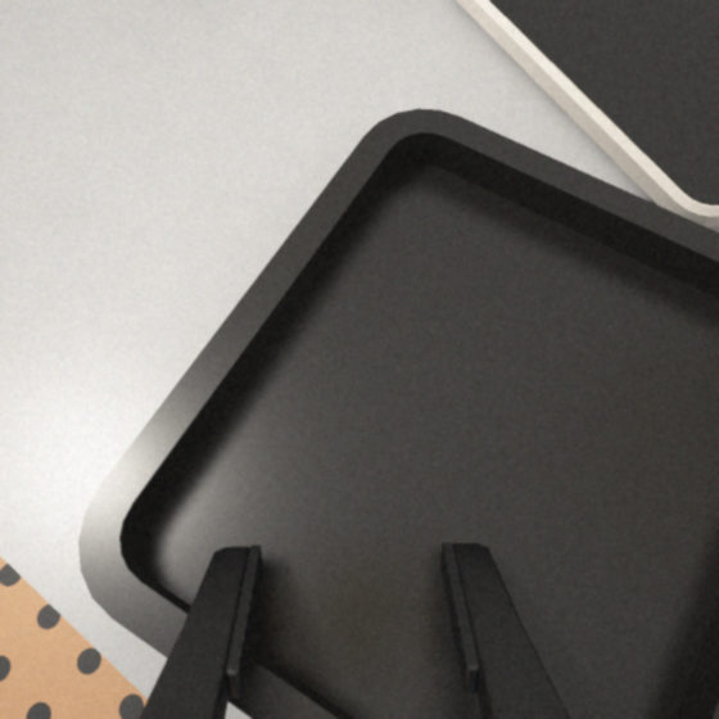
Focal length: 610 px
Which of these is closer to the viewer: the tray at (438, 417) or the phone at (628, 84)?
Should be the tray.
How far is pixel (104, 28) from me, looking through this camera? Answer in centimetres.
Its depth is about 17.9 centimetres.
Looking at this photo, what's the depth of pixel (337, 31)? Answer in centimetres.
It's roughly 17.8 centimetres from the lens.
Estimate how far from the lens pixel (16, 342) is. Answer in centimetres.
Somewhere near 14.1 centimetres.
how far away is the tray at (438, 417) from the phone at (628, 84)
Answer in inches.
Around 4.1 inches, point to point.
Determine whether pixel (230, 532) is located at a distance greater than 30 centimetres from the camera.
Nope
